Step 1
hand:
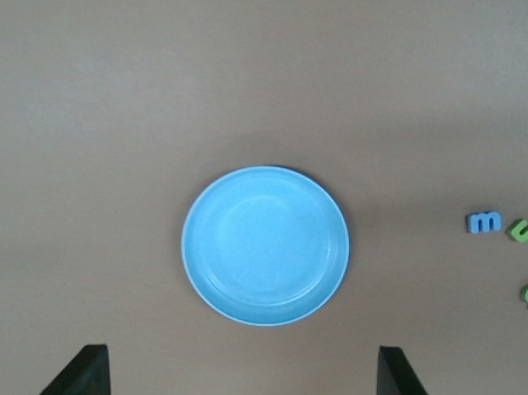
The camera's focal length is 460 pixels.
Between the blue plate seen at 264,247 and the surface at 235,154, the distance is twelve centimetres.
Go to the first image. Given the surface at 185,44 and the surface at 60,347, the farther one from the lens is the surface at 60,347.
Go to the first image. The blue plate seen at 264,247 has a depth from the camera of fifty-six centimetres.
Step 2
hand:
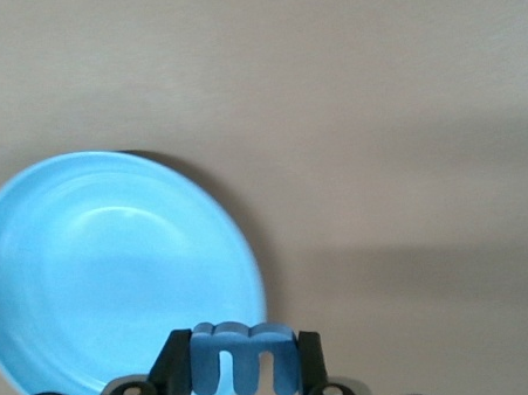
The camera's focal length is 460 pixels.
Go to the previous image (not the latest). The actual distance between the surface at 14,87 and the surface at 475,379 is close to sixty-nine centimetres.
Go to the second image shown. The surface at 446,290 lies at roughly twenty-nine centimetres from the camera.
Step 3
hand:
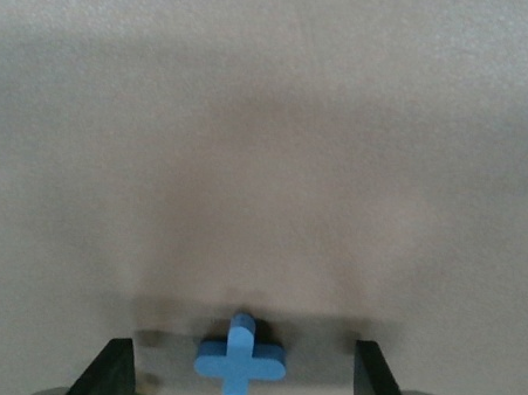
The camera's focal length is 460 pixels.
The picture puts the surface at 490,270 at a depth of fourteen centimetres.
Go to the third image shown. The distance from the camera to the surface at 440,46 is twelve centimetres.
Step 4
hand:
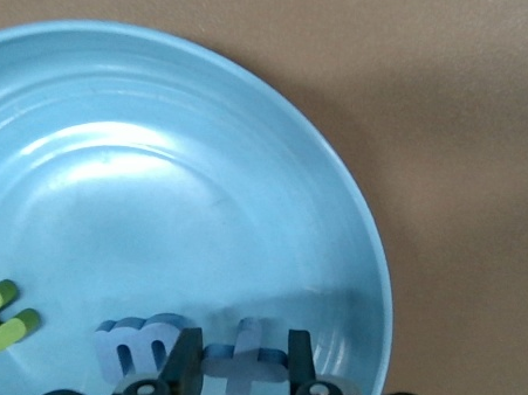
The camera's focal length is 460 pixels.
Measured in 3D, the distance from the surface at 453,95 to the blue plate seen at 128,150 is twelve centimetres.
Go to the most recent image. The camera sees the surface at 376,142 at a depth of sixteen centimetres.
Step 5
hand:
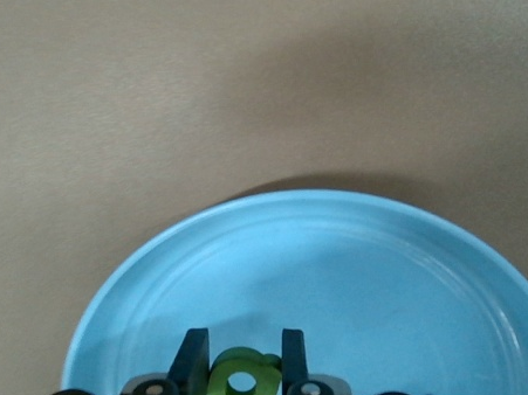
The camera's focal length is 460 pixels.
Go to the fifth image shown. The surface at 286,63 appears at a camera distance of seventeen centimetres.
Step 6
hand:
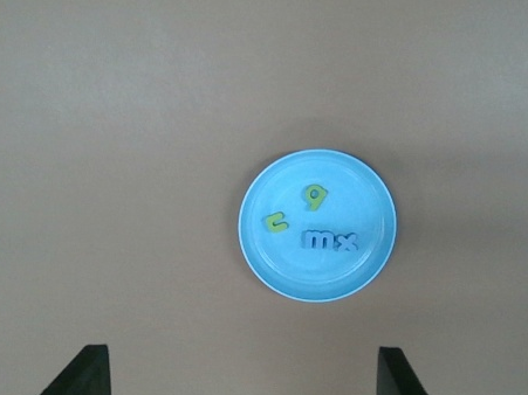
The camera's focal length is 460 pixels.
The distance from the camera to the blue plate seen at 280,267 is sixty-one centimetres.
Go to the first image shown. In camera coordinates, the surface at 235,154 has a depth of fifty-five centimetres.
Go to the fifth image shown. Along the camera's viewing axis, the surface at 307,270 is eighteen centimetres out.
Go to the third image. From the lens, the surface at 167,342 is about fifteen centimetres away.
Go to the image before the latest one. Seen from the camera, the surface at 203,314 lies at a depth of nineteen centimetres.
